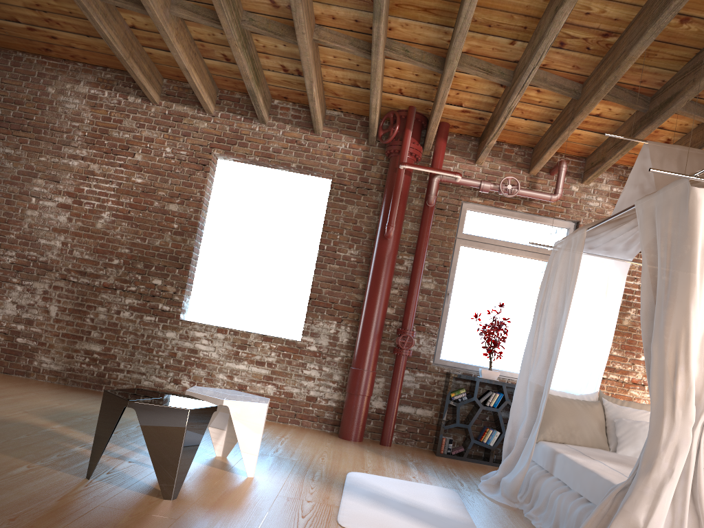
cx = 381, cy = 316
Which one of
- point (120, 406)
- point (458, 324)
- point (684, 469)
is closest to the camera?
point (684, 469)

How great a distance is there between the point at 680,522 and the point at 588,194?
439 cm

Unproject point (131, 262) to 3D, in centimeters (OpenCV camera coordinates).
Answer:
(-264, -56, 638)

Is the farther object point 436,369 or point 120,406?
point 436,369

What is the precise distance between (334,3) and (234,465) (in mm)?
3478

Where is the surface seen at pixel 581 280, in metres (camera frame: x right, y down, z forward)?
(1.71, -0.31, 5.21)

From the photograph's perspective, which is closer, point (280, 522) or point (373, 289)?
point (280, 522)

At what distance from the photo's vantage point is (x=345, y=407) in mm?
6128

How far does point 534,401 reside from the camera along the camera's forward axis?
4801 mm

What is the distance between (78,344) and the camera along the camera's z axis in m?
6.34

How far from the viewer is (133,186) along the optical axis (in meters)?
6.42

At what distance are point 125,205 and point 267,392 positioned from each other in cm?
249

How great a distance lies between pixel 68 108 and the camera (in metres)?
6.43

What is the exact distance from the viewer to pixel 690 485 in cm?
290

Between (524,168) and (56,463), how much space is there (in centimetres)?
517

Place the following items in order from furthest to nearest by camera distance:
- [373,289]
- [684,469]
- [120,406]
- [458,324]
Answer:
[458,324] → [373,289] → [120,406] → [684,469]

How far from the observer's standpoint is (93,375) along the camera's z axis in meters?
6.32

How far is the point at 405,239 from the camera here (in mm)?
6471

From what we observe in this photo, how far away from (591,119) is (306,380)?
149 inches

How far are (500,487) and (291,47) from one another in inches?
162

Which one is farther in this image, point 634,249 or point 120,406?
point 634,249

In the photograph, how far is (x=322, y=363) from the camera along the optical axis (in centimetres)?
639

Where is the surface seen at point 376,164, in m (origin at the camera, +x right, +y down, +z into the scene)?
(-0.07, -1.62, 6.49)
